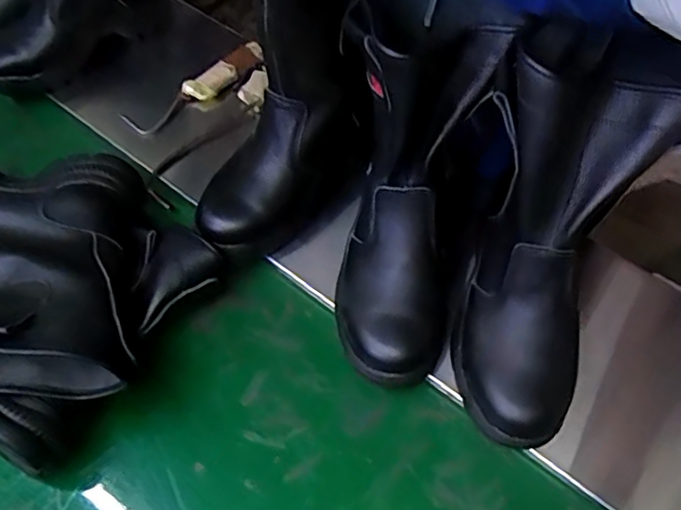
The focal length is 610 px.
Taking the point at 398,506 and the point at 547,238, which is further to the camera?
the point at 398,506

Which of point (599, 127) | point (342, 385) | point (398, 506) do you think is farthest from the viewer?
point (342, 385)

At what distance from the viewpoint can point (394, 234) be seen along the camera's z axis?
570 millimetres

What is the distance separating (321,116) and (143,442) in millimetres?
367

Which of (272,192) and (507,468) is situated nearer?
(507,468)

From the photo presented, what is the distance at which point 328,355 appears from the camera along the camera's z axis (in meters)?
0.63

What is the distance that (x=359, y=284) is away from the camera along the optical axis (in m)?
0.60

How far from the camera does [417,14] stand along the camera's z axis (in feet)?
1.78

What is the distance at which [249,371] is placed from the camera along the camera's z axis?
2.080 feet

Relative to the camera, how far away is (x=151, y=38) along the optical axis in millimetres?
855

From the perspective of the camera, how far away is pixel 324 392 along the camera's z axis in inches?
24.11

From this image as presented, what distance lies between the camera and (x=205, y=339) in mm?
642

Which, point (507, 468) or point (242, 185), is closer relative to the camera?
point (507, 468)

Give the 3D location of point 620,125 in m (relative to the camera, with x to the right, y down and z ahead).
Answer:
(0.214, -0.099, 0.463)

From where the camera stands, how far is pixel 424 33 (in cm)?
55.0

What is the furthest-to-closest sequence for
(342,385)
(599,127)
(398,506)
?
(342,385), (398,506), (599,127)

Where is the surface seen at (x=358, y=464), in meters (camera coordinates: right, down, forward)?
(0.017, 0.200, 0.578)

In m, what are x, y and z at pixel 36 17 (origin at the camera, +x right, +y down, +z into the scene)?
(-0.385, -0.300, 0.787)

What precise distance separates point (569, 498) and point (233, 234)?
417 millimetres

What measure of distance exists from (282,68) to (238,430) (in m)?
0.35

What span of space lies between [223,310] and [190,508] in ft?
0.66

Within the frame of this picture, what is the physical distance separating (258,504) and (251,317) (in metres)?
0.19

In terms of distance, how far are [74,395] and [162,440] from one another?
0.319ft
